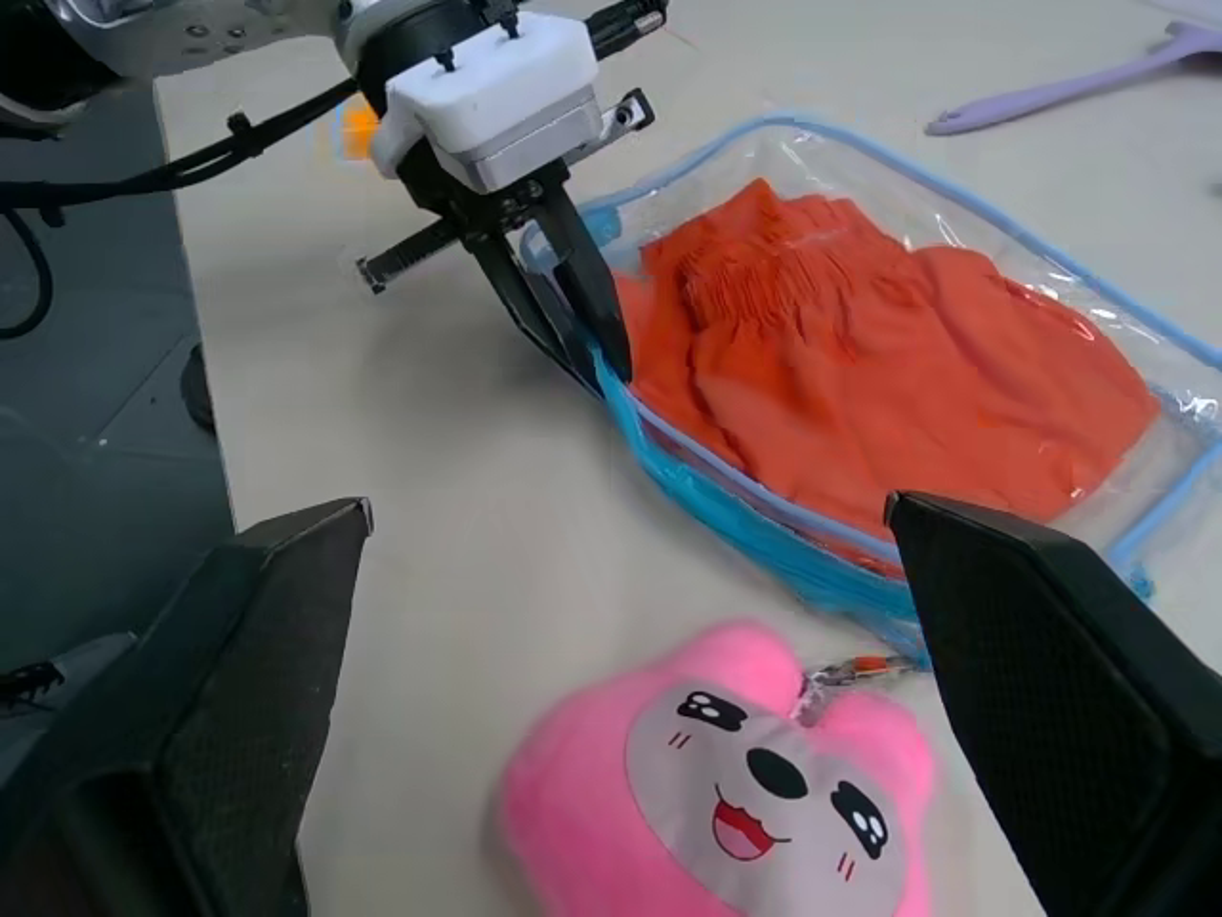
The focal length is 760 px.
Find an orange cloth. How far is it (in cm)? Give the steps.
Location: (850, 367)
Endpoints: (658, 239), (1079, 495)
Span in the image = √((1079 − 658)² + (495 − 239)²) = 493 px
True span ≈ 19.8 cm
Distance = focal length × true span ÷ span in the image = 760 × 19.8 ÷ 493 = 30.5 cm
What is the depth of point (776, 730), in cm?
17.3
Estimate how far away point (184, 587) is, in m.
0.070
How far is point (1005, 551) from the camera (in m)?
0.075
